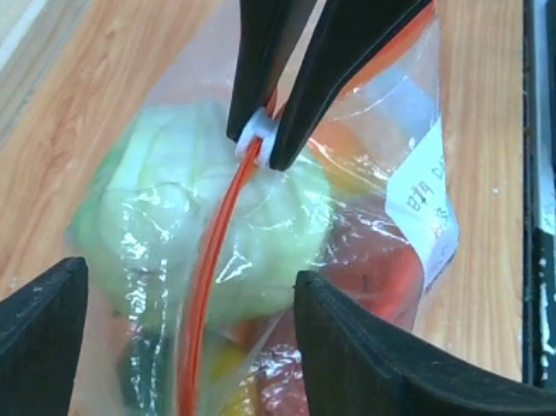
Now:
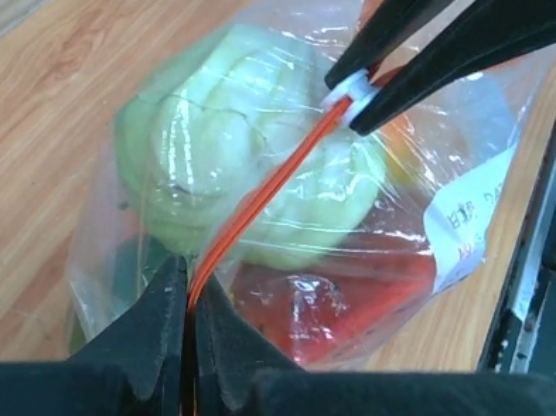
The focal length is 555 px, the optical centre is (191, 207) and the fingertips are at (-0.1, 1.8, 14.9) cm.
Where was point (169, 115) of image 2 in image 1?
[110, 209]
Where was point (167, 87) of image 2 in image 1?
[101, 185]
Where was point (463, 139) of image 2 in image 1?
[390, 129]
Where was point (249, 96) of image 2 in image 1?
[175, 165]
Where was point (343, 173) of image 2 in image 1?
[287, 198]
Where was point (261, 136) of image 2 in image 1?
[195, 195]
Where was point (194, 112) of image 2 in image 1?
[131, 198]
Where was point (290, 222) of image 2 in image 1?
[259, 264]
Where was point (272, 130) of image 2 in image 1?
[203, 186]
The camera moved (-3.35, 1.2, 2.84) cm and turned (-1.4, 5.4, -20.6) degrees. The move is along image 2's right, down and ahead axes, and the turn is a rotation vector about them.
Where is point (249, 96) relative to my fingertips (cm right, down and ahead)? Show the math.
In image 1: (175, 165)
Lens distortion: small
Corrected for the turn = (175, 165) rotated by (1.4, -5.4, 20.6) degrees = (142, 139)
Shift in x = 142 − 249 = -107 px
Pixels from centre = 142 − 191 = -49 px
Depth = (focal length × move right − pixels from centre × move ahead) ÷ shift = (555 × (-3.35) − (-49) × 2.84) ÷ (-107) = (-1859.25 − (-139.16)) ÷ (-107) = -1720.09 ÷ (-107) = 16.1 cm
Right of the camera = (x − centre x) × depth ÷ focal length = (249 − 191) × 16.1 ÷ 555 = 1.7 cm
Down from the camera = (y − centre y) × depth ÷ focal length = (96 − 207) × 16.1 ÷ 555 = -3.2 cm
From the fingertips = (right, down, depth) − fingertips = (1.7, -3.2, 16.1) − (-0.1, 1.8, 14.9) = (1.8, -5.0, 1.2) cm
Is that point where the fingertips would close? no
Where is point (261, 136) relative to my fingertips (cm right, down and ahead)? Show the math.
In image 1: (195, 195)
Lens distortion: small
Corrected for the turn = (195, 195) rotated by (1.4, -5.4, 20.6) degrees = (150, 174)
Shift in x = 150 − 261 = -111 px
Pixels from centre = 150 − 191 = -41 px
Depth = (focal length × move right − pixels from centre × move ahead) ÷ shift = (555 × (-3.35) − (-41) × 2.84) ÷ (-111) = (-1859.25 − (-116.44)) ÷ (-111) = -1742.81 ÷ (-111) = 15.7 cm
Right of the camera = (x − centre x) × depth ÷ focal length = (261 − 191) × 15.7 ÷ 555 = 2.0 cm
Down from the camera = (y − centre y) × depth ÷ focal length = (136 − 207) × 15.7 ÷ 555 = -2.0 cm
From the fingertips = (right, down, depth) − fingertips = (2.0, -2.0, 15.7) − (-0.1, 1.8, 14.9) = (2.1, -3.8, 0.8) cm
Is that point where the fingertips would close? no
